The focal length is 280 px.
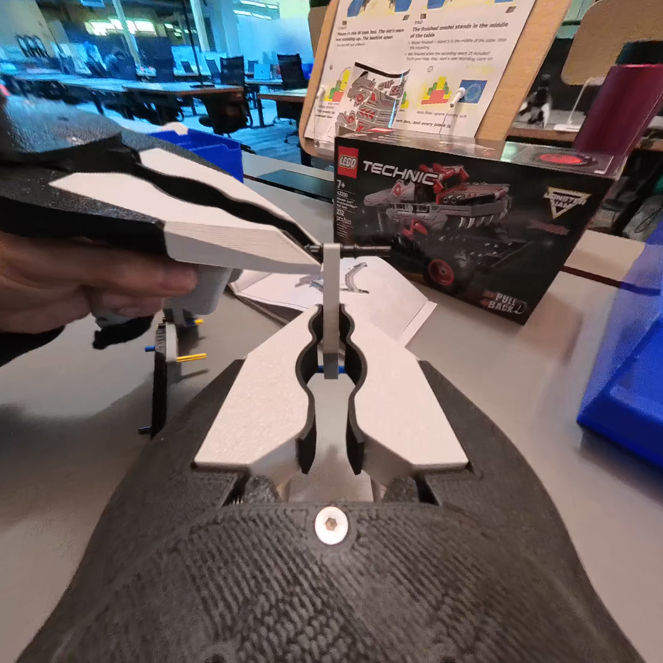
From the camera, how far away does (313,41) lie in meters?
1.665

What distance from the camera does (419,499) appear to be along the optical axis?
0.060 m

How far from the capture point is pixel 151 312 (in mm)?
169

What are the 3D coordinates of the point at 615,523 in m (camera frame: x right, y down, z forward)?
(0.170, 0.115, 0.167)

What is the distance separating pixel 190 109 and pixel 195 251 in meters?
5.430

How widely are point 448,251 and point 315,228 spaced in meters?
0.246

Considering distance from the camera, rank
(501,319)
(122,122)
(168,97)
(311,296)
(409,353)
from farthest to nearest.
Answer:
(168,97) > (122,122) > (501,319) > (311,296) > (409,353)

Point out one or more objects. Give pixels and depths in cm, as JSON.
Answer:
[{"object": "grey beam", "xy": [330, 315], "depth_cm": 13.3}]

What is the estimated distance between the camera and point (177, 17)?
4.324m

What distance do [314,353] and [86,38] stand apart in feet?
22.668

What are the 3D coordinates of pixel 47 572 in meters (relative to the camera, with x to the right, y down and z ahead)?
(-0.153, 0.130, 0.149)

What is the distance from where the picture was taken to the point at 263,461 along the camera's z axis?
0.211 feet

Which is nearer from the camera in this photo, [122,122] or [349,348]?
[349,348]

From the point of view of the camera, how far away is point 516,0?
0.999 ft

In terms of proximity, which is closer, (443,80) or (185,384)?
(185,384)

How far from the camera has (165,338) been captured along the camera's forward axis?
0.805ft

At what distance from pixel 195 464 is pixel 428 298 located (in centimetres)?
31.0

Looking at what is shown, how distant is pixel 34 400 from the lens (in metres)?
0.226
